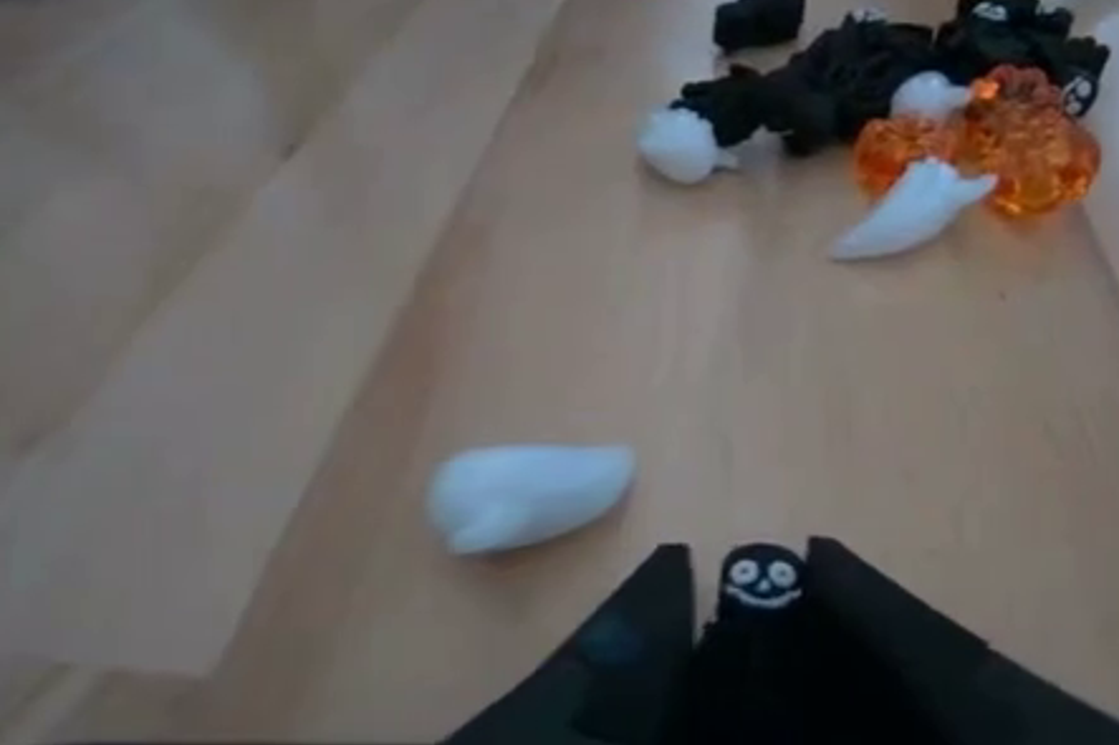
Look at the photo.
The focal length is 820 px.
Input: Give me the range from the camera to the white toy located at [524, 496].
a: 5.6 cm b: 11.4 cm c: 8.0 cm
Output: b
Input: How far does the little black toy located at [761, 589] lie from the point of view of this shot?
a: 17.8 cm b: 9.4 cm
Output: b
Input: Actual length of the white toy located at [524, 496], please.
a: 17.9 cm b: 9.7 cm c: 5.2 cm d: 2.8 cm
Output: d
